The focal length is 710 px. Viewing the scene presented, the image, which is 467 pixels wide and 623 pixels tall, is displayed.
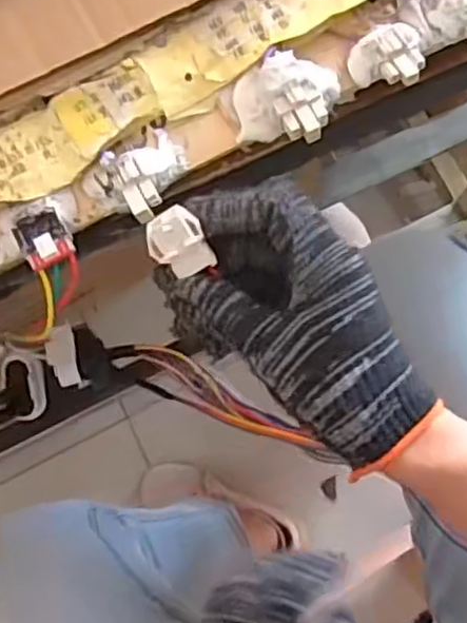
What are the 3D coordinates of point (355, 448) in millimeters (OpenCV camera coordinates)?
(52, 58, 305)

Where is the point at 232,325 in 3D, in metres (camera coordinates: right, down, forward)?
(0.000, 0.006, 0.323)

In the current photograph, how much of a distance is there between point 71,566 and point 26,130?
0.365 meters

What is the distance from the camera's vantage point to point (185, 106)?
34.5 centimetres

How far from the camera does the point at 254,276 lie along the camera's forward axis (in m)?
0.349

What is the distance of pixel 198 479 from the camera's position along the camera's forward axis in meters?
1.031

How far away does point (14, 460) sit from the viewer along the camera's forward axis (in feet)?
3.464

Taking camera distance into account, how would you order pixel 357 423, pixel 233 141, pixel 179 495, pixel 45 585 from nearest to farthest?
1. pixel 357 423
2. pixel 233 141
3. pixel 45 585
4. pixel 179 495

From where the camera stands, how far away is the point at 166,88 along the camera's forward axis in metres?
0.346

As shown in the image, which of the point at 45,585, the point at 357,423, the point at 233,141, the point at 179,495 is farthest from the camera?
the point at 179,495

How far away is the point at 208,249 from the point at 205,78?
0.287ft

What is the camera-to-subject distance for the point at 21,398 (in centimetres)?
48.4

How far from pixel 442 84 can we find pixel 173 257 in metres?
0.182

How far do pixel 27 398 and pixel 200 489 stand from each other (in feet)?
1.848

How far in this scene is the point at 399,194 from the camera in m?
1.124

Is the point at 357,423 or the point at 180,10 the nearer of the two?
the point at 357,423

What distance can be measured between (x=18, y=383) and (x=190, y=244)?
0.700 ft

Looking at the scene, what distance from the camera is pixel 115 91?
34.1cm

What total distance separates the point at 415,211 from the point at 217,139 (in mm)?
850

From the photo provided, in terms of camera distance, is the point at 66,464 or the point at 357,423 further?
the point at 66,464

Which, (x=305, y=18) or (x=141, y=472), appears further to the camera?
(x=141, y=472)

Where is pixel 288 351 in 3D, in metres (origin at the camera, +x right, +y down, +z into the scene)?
(0.024, 0.017, 0.311)

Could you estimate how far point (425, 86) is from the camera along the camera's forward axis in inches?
14.89
